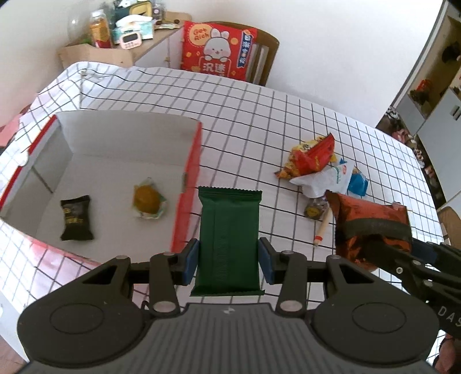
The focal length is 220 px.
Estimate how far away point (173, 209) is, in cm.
32.7
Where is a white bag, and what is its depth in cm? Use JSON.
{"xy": [325, 181], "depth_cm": 33.6}
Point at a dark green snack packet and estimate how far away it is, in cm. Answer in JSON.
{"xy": [228, 230], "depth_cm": 15.4}
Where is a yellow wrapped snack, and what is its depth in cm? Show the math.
Location: (147, 199)
Opposite edges: (135, 210), (160, 192)
Apparent span = √((160 - 135)² + (210 - 192)²) = 31 px
True span ≈ 4.6 cm
Distance = focal length · true span / apparent span = 220 · 4.6 / 31 = 32.6 cm
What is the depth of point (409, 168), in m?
0.48
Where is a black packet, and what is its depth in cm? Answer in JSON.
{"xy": [75, 218], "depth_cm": 26.1}
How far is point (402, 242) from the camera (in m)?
0.14
